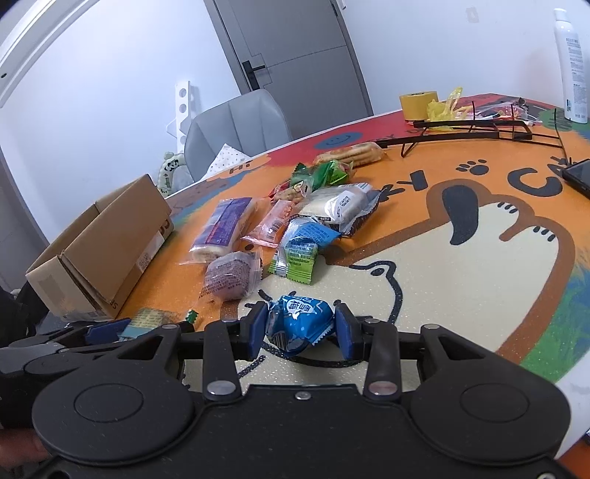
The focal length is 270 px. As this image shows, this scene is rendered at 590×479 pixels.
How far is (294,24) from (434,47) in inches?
47.10

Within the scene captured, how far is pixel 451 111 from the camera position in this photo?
0.38 meters

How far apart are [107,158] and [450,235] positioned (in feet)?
8.05

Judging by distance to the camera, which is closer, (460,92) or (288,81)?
(460,92)

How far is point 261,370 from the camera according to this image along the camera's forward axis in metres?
0.16

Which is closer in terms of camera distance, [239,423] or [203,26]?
[239,423]

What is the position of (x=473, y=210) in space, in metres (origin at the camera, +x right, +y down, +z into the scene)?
(0.152, -0.029, 0.210)

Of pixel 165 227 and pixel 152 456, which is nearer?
pixel 152 456

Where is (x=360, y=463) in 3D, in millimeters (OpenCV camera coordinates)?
(10, 38, 36)

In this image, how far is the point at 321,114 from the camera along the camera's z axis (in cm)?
189.9

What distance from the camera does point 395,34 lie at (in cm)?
101.5

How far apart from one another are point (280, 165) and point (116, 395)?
473mm

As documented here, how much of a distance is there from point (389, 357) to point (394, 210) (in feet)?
0.66

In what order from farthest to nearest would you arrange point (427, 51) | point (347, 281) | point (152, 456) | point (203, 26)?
point (203, 26), point (427, 51), point (347, 281), point (152, 456)

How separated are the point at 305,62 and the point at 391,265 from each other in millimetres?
1977

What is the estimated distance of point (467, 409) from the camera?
1.70 inches

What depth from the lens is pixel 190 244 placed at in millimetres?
343

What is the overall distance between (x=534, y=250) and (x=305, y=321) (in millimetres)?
174

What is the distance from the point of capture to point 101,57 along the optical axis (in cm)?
133.8

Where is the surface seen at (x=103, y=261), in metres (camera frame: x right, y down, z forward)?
(-0.222, 0.021, 0.249)

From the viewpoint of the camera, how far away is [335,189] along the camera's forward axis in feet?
0.83

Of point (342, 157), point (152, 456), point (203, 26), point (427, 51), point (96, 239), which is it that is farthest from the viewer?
point (203, 26)

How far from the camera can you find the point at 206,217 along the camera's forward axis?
1.315ft
